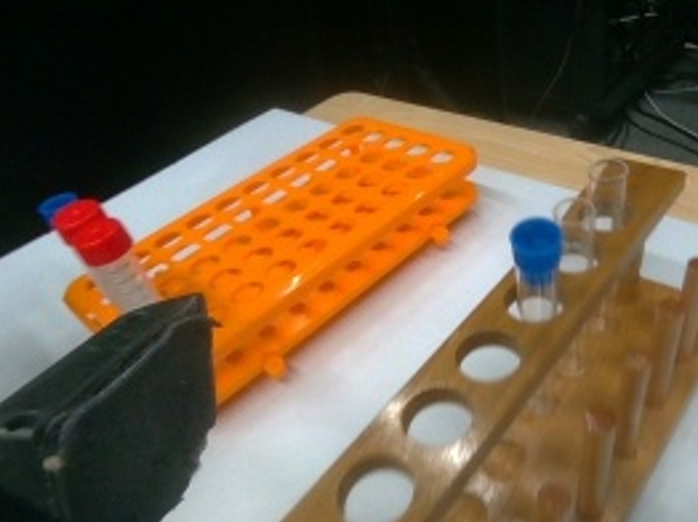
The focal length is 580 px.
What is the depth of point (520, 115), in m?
1.643
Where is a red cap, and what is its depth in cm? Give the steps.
Pixel: (102, 241)
Endpoints: (92, 222), (111, 260)
Apparent span = √((111 - 92)² + (260 - 222)²) = 42 px
Physical span ≈ 1.8 cm
Depth = focal length × physical span / apparent span = 580 × 1.8 / 42 = 24.9 cm
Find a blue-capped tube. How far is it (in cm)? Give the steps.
Pixel: (536, 235)
Endpoints: (515, 270), (558, 270)
Apparent span = 558 - 515 = 43 px
Physical span ≈ 1.3 cm
Depth = focal length × physical span / apparent span = 580 × 1.3 / 43 = 17.5 cm
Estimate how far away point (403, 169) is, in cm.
37.7
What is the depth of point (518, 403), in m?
0.183
